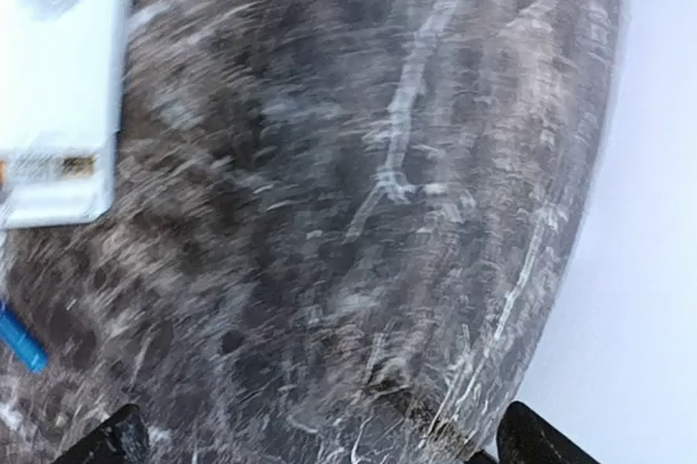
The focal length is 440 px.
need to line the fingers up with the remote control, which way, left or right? left
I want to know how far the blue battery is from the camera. about 6.4 inches
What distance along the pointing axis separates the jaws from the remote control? about 3.3 inches
